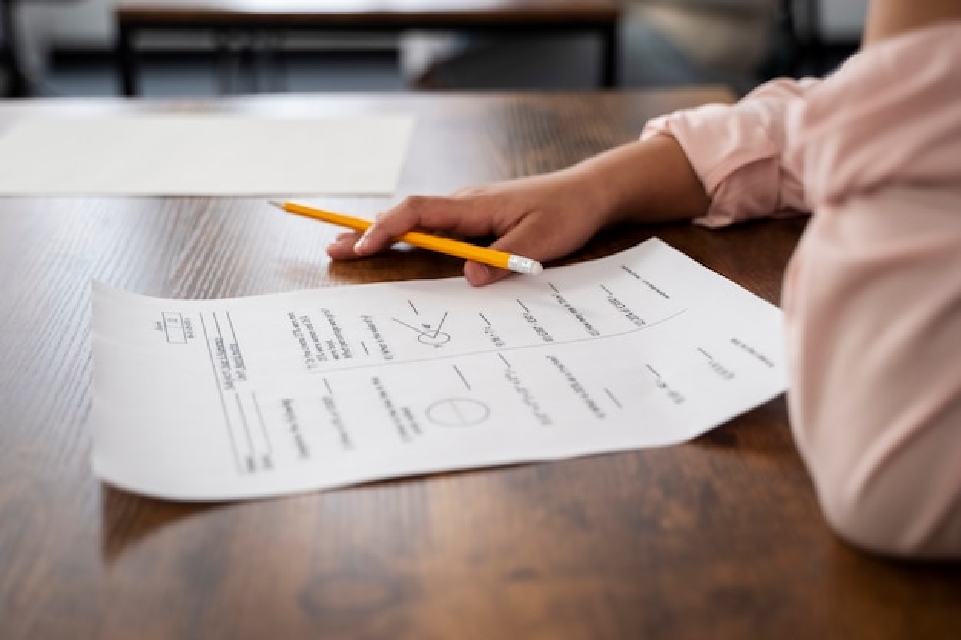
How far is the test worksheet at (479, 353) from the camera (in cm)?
56.4
